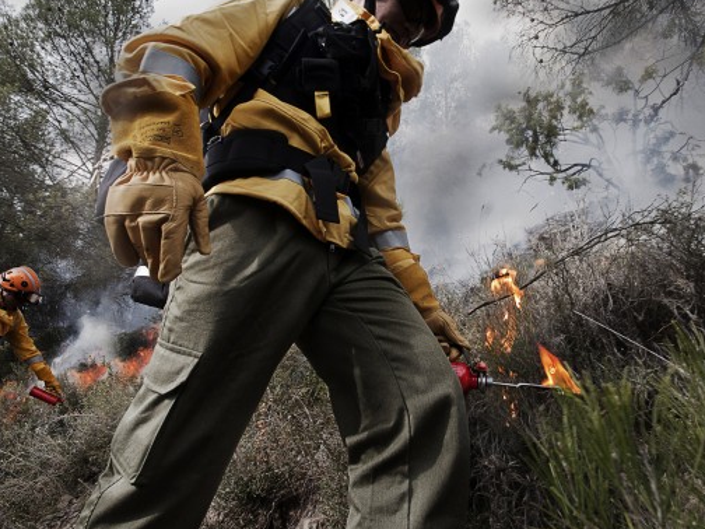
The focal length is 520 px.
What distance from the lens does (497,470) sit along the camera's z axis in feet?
6.51

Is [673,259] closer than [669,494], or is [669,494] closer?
[669,494]

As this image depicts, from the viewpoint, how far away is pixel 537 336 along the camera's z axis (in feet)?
8.39

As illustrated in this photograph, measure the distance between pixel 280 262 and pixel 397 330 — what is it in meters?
0.39

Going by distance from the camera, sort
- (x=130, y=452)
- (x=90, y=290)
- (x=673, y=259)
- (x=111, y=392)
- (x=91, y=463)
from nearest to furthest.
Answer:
1. (x=130, y=452)
2. (x=673, y=259)
3. (x=91, y=463)
4. (x=111, y=392)
5. (x=90, y=290)

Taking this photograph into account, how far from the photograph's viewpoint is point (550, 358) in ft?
6.93

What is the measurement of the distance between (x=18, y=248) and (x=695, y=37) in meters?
10.1

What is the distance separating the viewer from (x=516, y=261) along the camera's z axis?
3.42 m

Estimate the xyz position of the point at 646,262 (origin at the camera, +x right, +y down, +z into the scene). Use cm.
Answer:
(146, -1, 258)

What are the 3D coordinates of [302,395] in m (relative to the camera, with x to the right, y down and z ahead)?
(-0.29, 0.75, 3.06)

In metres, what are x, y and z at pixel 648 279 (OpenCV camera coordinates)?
(1.43, 0.07, 2.53)

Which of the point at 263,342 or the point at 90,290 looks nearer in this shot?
the point at 263,342

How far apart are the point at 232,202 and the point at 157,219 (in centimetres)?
28

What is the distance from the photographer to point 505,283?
9.83 ft

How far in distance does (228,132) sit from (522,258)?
8.01 ft

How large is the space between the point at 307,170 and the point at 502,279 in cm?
187

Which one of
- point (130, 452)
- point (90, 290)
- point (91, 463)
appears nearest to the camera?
point (130, 452)

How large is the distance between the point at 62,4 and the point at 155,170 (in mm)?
10756

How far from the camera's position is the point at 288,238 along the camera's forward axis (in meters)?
1.45

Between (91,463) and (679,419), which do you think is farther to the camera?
(91,463)

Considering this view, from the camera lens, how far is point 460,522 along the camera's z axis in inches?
53.2

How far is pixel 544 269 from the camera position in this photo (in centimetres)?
290

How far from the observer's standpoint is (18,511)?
366cm
